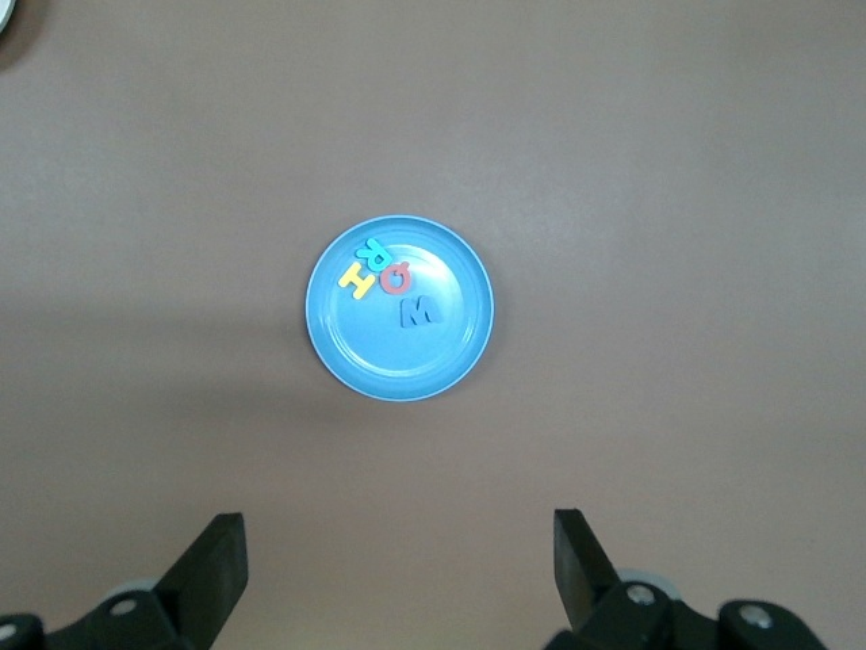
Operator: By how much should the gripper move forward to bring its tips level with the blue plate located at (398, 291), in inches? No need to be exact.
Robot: 16 inches.
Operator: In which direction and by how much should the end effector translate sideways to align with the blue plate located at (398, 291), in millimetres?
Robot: 26 millimetres to the left.
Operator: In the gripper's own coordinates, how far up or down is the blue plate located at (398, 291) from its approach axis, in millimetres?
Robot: 51 millimetres up.
